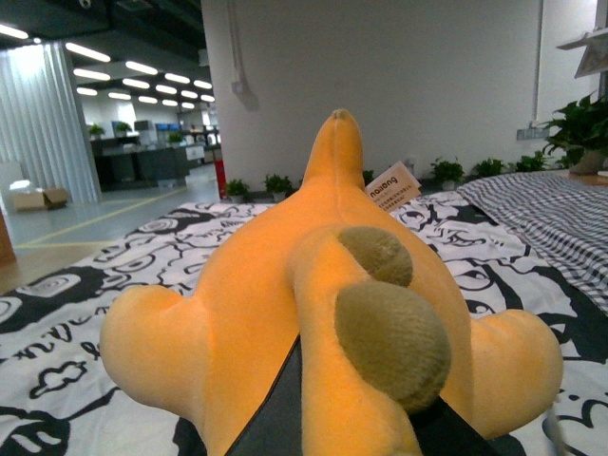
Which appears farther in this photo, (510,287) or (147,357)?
(510,287)

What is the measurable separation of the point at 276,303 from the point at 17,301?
2.734ft

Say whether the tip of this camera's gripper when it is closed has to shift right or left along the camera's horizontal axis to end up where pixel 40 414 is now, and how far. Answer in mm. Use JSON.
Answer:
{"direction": "left", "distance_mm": 300}

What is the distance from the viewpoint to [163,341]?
132 millimetres

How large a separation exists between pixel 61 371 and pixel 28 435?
4.34 inches

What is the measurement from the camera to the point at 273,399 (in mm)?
65

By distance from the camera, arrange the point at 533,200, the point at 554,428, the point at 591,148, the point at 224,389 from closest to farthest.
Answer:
the point at 224,389
the point at 554,428
the point at 533,200
the point at 591,148

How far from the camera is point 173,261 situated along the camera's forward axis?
903 mm

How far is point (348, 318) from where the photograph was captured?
6.4cm

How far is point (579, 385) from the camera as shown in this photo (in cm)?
37.7

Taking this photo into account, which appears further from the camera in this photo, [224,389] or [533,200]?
[533,200]

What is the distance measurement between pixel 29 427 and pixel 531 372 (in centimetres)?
48.1

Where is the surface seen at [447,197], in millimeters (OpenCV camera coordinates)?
(525, -126, 1372)

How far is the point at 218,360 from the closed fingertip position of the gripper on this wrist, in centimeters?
4.3

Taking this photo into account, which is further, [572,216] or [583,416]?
[572,216]

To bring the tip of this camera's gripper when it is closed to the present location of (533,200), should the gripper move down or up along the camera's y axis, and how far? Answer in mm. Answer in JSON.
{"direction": "up", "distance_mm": 108}

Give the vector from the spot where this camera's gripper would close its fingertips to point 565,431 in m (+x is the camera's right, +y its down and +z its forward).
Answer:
(0.218, 0.150, 0.222)

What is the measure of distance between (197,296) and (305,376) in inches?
3.34

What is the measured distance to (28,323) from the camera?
25.04 inches

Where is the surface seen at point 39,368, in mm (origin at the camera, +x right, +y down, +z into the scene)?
(-353, 182, 500)

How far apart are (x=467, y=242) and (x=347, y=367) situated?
856mm

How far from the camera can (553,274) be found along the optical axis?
63.0 centimetres

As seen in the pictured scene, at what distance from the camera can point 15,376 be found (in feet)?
1.586

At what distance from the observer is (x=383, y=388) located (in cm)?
5.9

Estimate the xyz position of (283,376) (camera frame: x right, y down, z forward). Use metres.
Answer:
(-0.004, 0.027, 0.071)

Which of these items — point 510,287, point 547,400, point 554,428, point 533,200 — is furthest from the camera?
point 533,200

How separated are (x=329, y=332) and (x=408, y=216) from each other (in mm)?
1145
